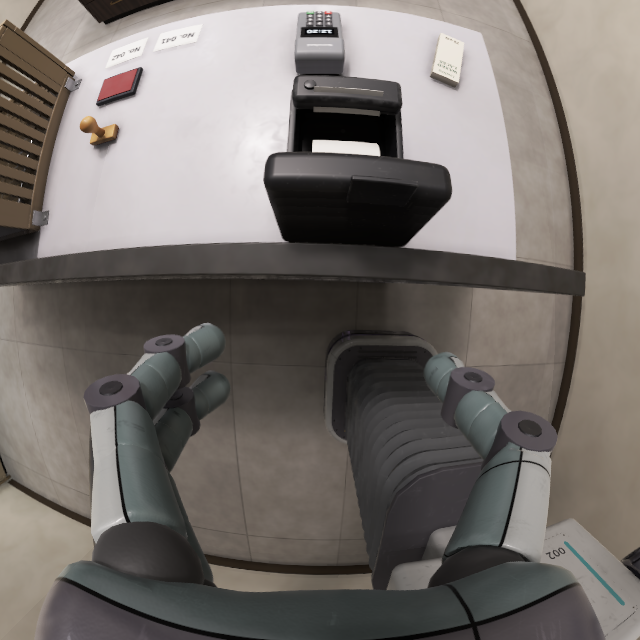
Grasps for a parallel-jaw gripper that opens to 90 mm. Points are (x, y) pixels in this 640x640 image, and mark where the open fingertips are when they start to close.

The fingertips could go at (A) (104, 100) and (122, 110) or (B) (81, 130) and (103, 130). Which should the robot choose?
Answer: B

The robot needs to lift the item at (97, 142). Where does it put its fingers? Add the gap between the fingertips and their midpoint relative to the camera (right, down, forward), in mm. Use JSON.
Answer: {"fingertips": [[86, 139], [100, 118]], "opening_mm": 45, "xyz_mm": [-400, -339, 345]}

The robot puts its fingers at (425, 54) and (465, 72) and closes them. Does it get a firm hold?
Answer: Yes

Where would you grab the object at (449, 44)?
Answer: [[429, 52], [464, 67]]

